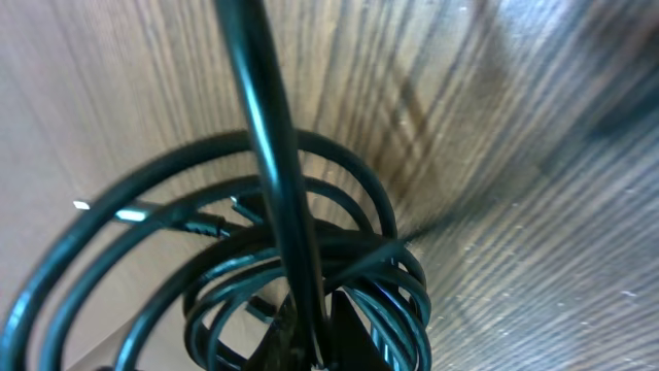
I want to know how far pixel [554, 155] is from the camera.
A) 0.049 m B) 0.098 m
B
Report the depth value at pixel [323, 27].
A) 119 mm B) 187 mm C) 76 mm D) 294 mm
A
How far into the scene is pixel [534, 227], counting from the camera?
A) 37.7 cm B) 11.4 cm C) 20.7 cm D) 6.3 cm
B
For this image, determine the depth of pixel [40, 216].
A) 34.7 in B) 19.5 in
B
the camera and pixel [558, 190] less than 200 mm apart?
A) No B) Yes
B
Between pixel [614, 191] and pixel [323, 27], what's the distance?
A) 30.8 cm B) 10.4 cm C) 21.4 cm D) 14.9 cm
B
